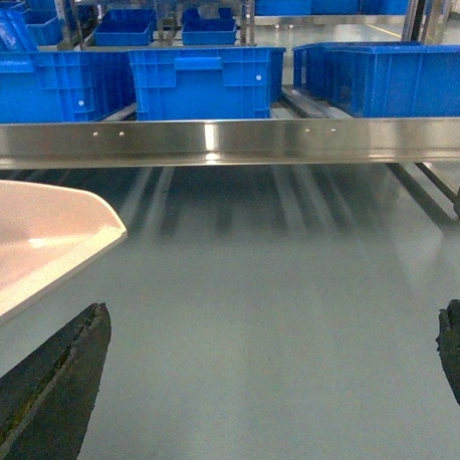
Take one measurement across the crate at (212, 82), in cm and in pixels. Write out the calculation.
Real size ~ 30.0 cm
Edge pixels: (136, 84), (271, 82)
Apparent size = sqrt((271 - 136)**2 + (84 - 82)**2) = 135 px
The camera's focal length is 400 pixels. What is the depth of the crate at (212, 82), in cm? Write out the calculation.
Depth = focal length * real size / apparent size = 400 * 30.0 / 135 = 88.9 cm
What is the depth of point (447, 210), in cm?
123.8
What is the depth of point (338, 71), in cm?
113.8
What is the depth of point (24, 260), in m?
0.284
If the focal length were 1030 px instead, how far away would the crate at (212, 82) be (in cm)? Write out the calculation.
Depth = focal length * real size / apparent size = 1030 * 30.0 / 135 = 228.9 cm
